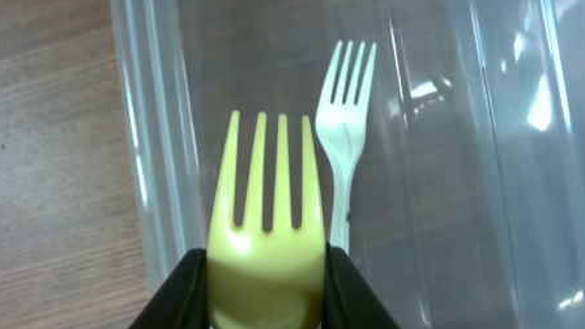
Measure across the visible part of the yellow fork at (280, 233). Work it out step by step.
Real size ~ 2.5 cm
Endpoints: (210, 230), (323, 235)
Size in the image = sqrt((323 - 210)**2 + (235 - 230)**2) = 113 px
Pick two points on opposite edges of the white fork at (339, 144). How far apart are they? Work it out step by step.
Real size ~ 2.2 cm
Endpoints: (322, 142), (362, 147)
Size in the image = sqrt((362 - 322)**2 + (147 - 142)**2) = 40 px
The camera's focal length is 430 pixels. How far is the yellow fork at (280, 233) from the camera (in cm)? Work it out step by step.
Depth = focal length * real size / size in the image = 430 * 2.5 / 113 = 9.5 cm
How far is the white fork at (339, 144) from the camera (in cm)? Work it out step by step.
Depth = focal length * real size / size in the image = 430 * 2.2 / 40 = 23.7 cm
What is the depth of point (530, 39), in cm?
23.7
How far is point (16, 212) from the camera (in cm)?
20.6
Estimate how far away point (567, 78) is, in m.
0.238
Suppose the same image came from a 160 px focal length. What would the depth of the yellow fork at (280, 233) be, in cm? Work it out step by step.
Depth = focal length * real size / size in the image = 160 * 2.5 / 113 = 3.5 cm
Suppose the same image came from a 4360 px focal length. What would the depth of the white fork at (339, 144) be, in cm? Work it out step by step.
Depth = focal length * real size / size in the image = 4360 * 2.2 / 40 = 239.8 cm
